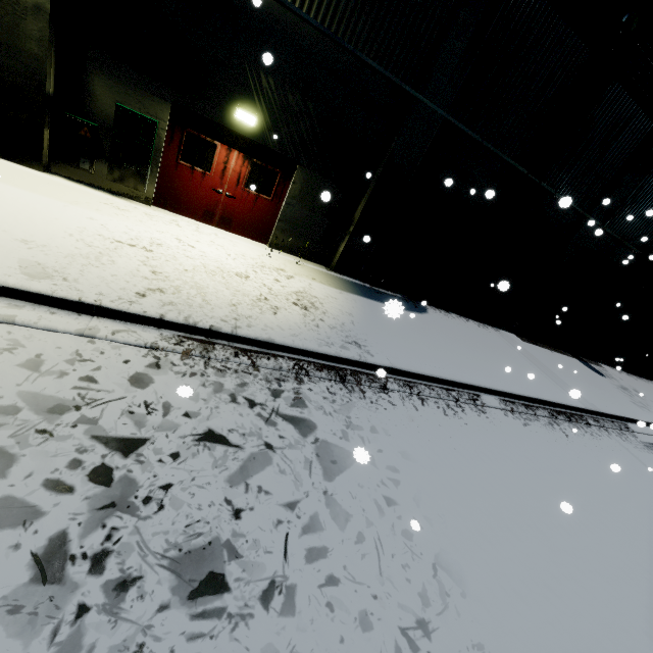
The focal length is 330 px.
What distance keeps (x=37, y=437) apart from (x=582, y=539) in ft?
23.9

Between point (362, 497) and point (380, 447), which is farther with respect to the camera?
point (380, 447)

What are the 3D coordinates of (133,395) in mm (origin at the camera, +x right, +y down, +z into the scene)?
(-2207, 786, 3727)

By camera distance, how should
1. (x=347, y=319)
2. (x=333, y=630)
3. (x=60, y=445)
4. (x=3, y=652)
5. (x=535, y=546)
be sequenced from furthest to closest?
(x=347, y=319), (x=535, y=546), (x=60, y=445), (x=333, y=630), (x=3, y=652)

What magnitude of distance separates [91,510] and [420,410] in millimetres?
5069

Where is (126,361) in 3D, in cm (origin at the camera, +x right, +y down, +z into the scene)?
(-250, 44, 407)

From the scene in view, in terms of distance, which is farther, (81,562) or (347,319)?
(347,319)

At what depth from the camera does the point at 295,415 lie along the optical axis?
458 centimetres

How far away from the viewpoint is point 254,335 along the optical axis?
17.2ft

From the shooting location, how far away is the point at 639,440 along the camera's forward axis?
406 inches

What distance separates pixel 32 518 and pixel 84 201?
6379 millimetres

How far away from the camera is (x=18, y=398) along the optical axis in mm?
3145

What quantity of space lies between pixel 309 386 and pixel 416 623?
3.08 metres

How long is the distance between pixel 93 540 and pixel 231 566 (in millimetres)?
1092

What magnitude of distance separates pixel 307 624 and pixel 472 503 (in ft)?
9.88

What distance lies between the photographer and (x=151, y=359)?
4.28 metres

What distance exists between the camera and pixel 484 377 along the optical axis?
27.0 ft

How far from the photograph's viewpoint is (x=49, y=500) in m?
2.60

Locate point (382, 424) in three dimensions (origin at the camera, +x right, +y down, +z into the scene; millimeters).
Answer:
(894, 1583, 5250)

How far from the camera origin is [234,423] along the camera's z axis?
401cm

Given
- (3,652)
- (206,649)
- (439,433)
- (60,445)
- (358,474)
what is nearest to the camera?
(3,652)

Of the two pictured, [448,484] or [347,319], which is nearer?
[448,484]

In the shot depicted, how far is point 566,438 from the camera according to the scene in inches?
315
